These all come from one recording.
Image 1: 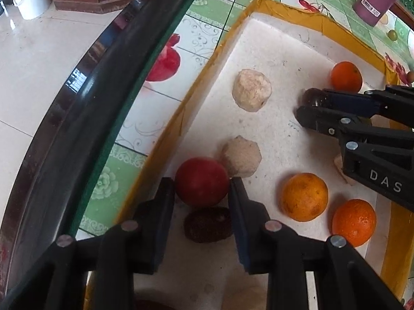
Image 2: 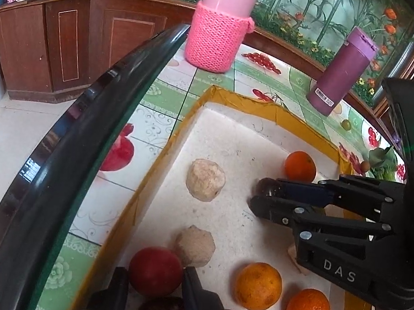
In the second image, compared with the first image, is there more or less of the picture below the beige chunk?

less

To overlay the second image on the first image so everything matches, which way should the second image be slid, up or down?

up

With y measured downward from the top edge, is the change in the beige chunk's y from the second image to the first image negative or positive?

negative

